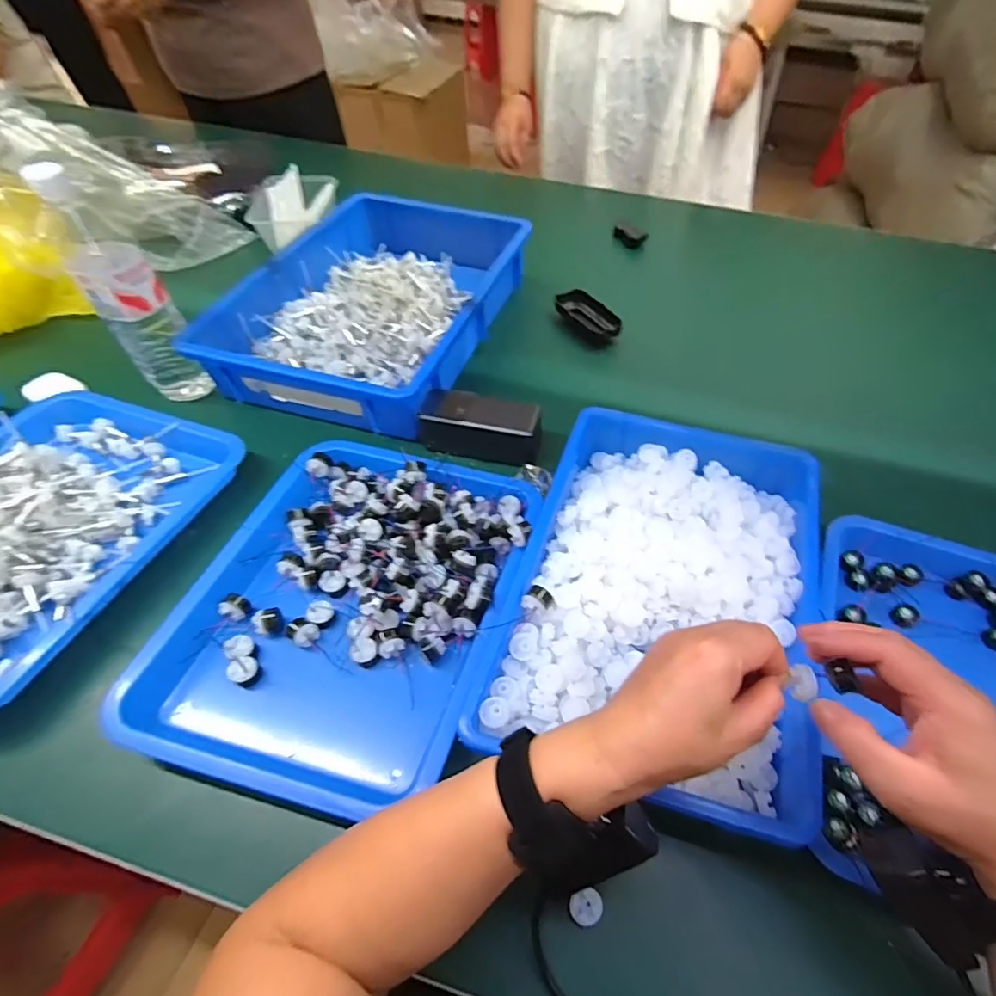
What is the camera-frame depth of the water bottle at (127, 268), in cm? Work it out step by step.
Edges: (38, 161), (197, 400)
Real size across the line of sight ≈ 30.5 cm
Size in the image = √((197 - 38)² + (400 - 161)²) = 287 px
Focal length ≈ 510 px
Depth = focal length × real size / size in the image = 510 × 30.5 / 287 = 54.2 cm
